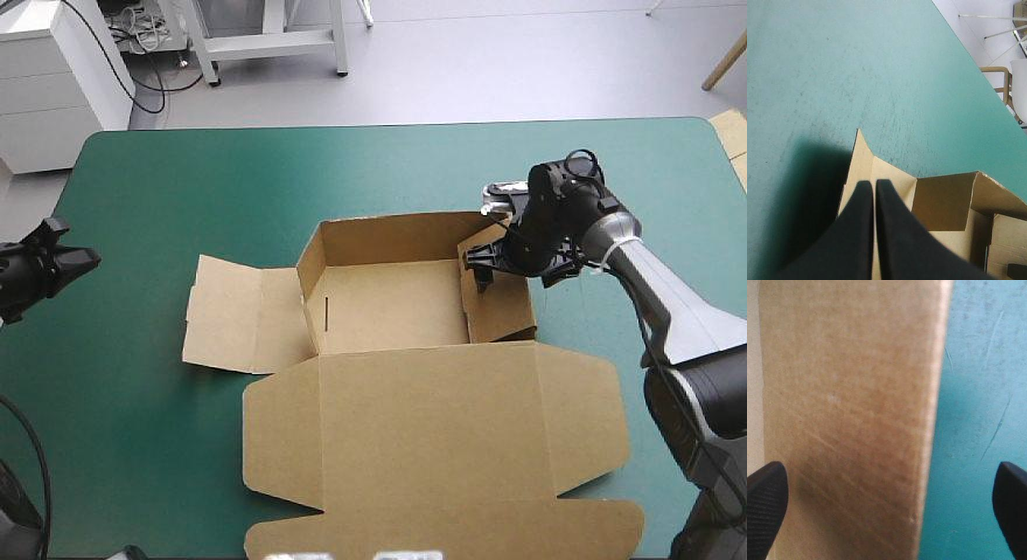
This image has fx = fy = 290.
**How far would I have to move to get from the raised walls at <949, 201> to point <1007, 170> in a straight line? I need it in mm. Just the number.**
488

**Where along the depth axis is the raised walls at <949, 201>, counting from the camera? I need it in mm. Just the number.**
375

**Compare point <851, 271> with point <763, 247>: which one is closer to the camera?**
point <851, 271>

**What distance separates point <966, 15> from the camera? I need it in mm. Just the number.**
2488

**Depth check: which is nearer the camera, point <1002, 49> or point <1007, 170>?**
point <1007, 170>

**Please tell me the depth of point <945, 209> as seen from the camera. I need it in mm. Just the number.**
378

**I'd like to know the distance between point <945, 209> and point <835, 202>. I need it in mm. Just the number.**
140

**How far is point <835, 202> from me, looking through this camera? I need it in mm. Just the number.**
338

